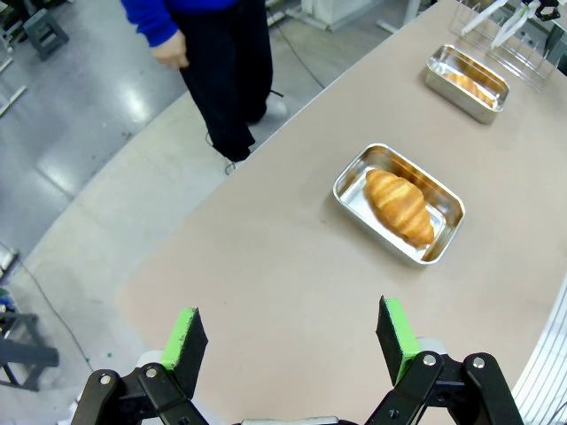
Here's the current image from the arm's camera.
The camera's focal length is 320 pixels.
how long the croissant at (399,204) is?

0.144 meters

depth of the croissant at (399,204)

0.455 meters

